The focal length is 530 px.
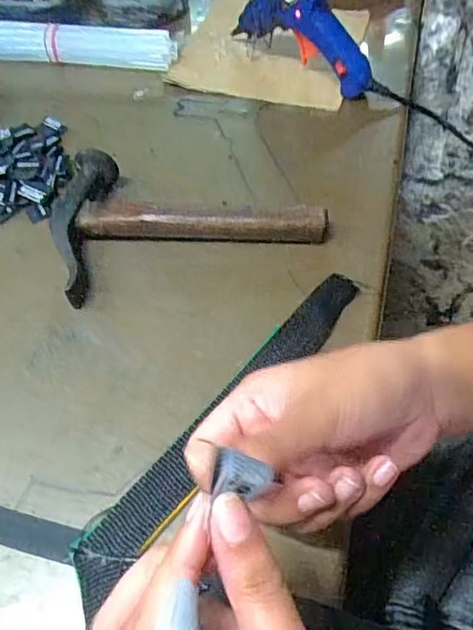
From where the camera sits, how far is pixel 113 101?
1.572ft

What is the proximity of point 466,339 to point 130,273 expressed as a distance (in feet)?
0.709

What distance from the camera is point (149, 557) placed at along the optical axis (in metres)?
0.179

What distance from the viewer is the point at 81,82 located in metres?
0.498

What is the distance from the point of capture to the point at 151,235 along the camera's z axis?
0.370 metres

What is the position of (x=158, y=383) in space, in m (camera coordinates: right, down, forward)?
(-0.046, 0.041, 0.315)

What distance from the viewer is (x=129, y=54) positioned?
1.625 feet

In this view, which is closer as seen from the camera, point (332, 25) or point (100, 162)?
point (100, 162)

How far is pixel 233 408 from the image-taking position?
239 millimetres

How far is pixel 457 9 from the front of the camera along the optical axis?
0.473 metres

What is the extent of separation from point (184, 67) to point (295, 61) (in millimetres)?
102

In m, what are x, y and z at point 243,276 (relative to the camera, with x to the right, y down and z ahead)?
(0.004, -0.026, 0.357)

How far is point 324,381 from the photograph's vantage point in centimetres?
22.4

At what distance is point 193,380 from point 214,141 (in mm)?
217

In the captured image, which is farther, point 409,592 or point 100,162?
point 100,162

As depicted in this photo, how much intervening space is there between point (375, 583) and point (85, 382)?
23.4 centimetres

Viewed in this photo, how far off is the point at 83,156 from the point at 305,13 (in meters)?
0.216

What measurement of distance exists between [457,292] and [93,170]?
485 mm

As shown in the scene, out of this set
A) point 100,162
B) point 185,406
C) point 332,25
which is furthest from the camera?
point 332,25

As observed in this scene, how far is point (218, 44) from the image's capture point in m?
0.502

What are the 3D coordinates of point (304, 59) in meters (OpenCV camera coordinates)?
(0.059, -0.224, 0.468)

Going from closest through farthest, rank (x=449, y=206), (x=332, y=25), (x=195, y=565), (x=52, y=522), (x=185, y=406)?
(x=195, y=565) < (x=52, y=522) < (x=185, y=406) < (x=332, y=25) < (x=449, y=206)

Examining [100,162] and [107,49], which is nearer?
[100,162]
